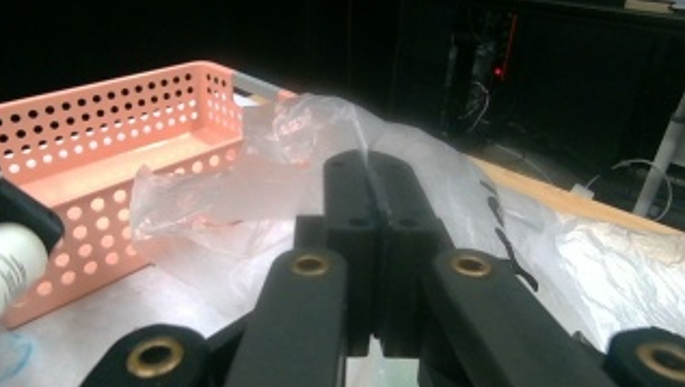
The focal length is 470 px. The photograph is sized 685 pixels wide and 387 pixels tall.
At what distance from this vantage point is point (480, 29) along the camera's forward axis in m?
1.97

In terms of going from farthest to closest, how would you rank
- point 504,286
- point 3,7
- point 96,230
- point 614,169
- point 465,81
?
point 465,81 > point 614,169 > point 3,7 > point 96,230 > point 504,286

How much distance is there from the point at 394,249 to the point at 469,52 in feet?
6.45

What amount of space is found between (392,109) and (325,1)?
1.365 ft

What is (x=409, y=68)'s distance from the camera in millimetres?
1581

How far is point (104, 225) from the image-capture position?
311 mm

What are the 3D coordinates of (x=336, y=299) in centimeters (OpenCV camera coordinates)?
(-0.1, 1.4, 6.5)

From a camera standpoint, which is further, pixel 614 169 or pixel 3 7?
pixel 614 169

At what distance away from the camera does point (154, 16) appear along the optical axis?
1.15 meters

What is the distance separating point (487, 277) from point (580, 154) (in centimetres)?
192.4

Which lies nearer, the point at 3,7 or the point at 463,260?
the point at 463,260

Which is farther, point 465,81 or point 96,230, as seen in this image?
point 465,81

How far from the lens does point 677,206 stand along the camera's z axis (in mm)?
1700

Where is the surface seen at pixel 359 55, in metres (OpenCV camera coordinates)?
(0.056, -0.457, 1.539)

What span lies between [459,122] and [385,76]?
52.2cm

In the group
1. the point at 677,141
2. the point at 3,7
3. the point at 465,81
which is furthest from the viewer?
the point at 465,81

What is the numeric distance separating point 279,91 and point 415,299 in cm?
39.1

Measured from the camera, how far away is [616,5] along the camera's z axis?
168.8 cm

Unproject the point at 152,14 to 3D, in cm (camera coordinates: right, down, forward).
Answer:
(-47.7, -45.0, 114.3)

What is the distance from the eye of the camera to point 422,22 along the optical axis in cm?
153.0

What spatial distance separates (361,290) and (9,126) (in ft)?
1.51

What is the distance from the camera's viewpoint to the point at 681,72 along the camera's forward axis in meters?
1.41

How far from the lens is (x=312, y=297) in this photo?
6.5cm
